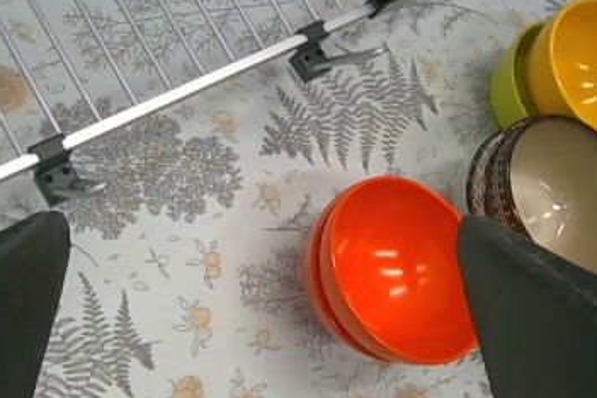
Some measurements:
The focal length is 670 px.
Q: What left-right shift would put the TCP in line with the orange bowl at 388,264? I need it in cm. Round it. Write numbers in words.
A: right: eight centimetres
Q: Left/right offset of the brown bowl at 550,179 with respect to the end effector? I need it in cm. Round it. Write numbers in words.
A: right: twenty centimetres
